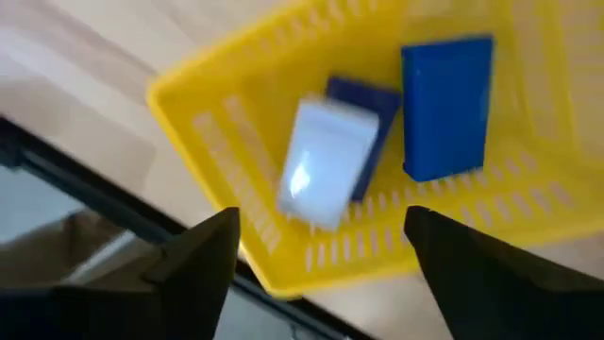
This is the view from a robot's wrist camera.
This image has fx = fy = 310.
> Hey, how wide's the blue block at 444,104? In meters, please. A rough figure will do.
0.04 m
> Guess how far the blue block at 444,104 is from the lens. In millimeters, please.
130 mm
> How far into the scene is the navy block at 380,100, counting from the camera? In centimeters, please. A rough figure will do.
14 cm
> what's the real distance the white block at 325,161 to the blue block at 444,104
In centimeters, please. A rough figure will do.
6 cm
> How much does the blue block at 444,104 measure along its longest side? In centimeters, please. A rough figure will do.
6 cm
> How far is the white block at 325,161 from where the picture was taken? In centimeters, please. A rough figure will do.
13 cm
